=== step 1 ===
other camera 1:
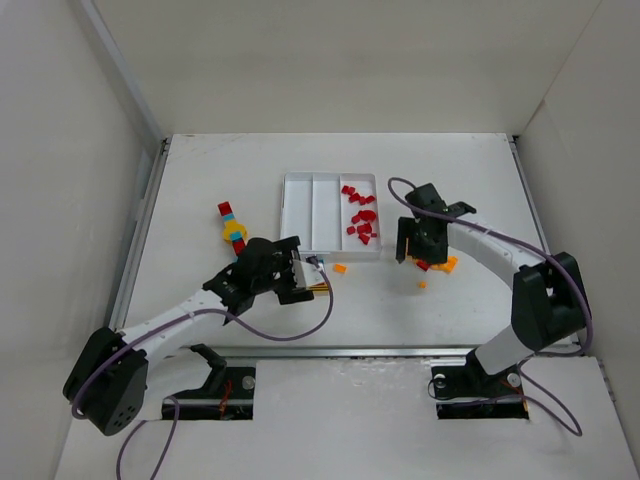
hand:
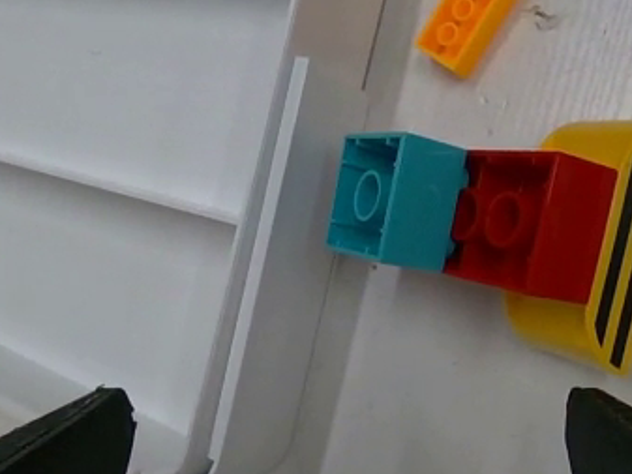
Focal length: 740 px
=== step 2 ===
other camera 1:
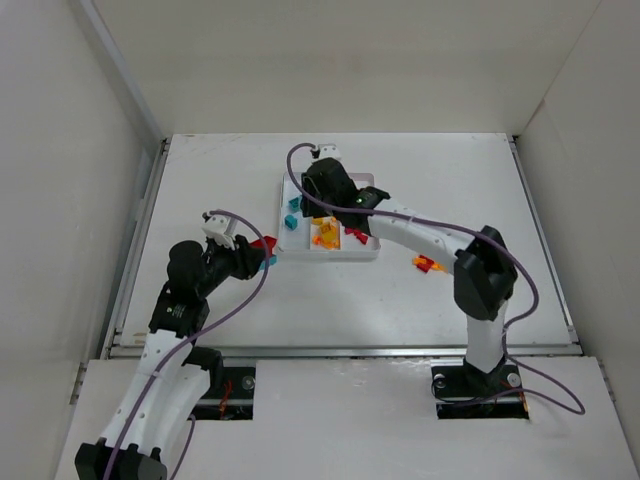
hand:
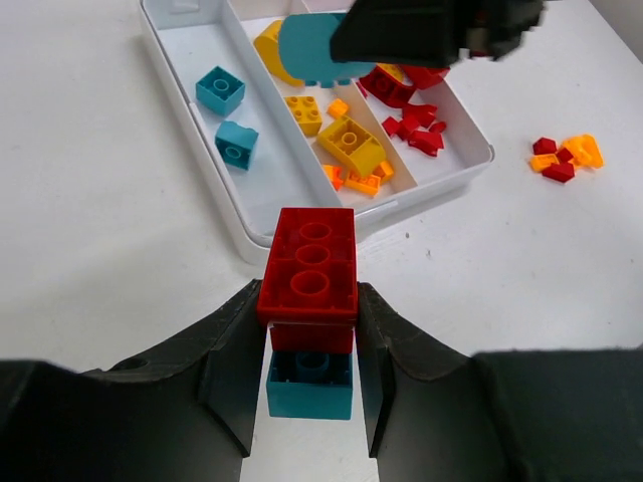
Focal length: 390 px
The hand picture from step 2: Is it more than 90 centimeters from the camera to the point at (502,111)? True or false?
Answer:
False
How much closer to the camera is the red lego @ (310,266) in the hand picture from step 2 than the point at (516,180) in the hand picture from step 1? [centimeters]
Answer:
3.2 centimeters
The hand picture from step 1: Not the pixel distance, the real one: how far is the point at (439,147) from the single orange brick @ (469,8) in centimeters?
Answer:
5.7 centimeters
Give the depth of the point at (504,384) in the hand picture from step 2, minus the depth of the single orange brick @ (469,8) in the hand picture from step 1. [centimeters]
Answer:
-18.0 centimeters
